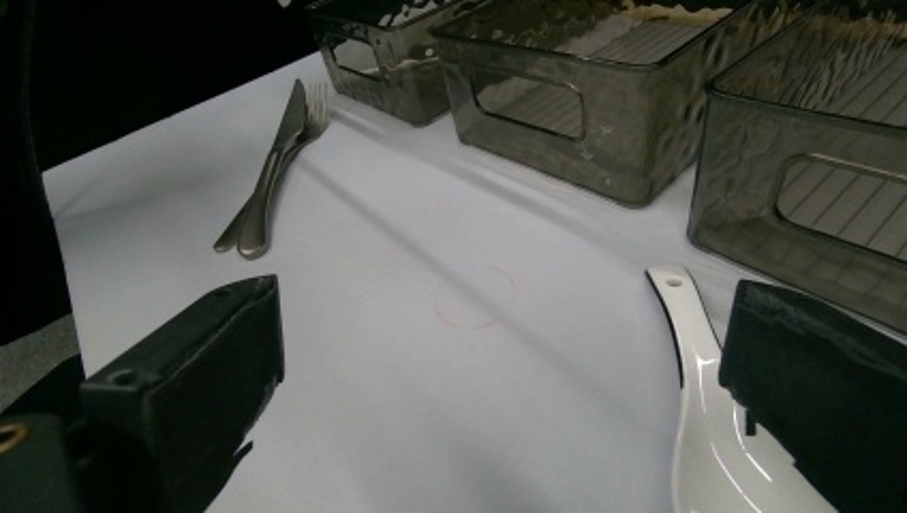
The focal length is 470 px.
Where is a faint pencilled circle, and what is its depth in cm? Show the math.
Pixel: (473, 296)
Opposite edges: (435, 297), (514, 297)
Span in the image = 514 - 435 = 79 px
Physical span ~ 3.9 cm
Distance from the camera = focal length * physical span / span in the image = 470 * 3.9 / 79 = 23.2 cm
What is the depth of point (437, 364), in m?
0.201
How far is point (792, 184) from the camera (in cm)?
23.1
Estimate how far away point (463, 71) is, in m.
0.283
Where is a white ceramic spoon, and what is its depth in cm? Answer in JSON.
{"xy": [734, 475], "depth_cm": 14.5}
